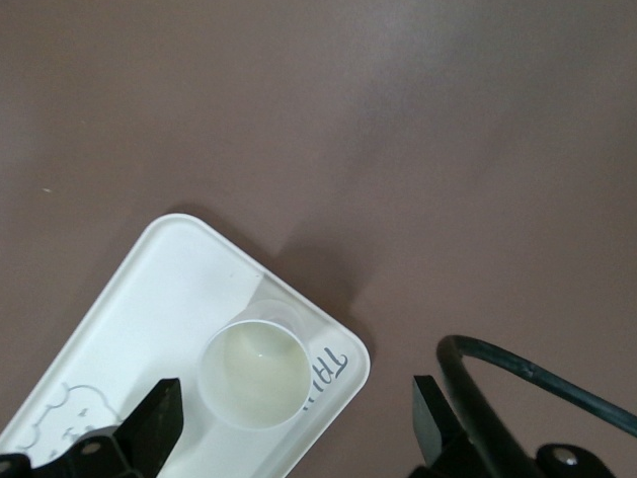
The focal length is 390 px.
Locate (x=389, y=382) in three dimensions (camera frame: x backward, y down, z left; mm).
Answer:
(-345, 127, -63)

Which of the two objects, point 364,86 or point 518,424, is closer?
point 364,86

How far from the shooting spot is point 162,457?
0.132m

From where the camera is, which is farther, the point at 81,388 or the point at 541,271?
the point at 81,388

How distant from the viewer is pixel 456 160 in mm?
316

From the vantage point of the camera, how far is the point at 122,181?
1.063 ft

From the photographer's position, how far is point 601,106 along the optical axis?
0.308 meters

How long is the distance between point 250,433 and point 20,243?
10.21 inches

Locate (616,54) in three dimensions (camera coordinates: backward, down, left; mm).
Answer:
(-302, -145, -233)

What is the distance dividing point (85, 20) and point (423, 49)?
0.266m

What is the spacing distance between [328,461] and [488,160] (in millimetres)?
301

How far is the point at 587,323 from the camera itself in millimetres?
333

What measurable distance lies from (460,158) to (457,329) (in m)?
0.145

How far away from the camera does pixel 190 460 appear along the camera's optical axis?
0.357 meters

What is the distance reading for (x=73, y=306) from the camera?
34.0cm

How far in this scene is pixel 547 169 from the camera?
315 mm

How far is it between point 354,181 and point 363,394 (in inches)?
7.39

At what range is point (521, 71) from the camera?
30.5 cm

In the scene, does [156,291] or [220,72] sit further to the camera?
[156,291]

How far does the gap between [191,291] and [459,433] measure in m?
0.268

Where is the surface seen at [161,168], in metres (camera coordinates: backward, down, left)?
(-0.322, -0.058, 0.129)
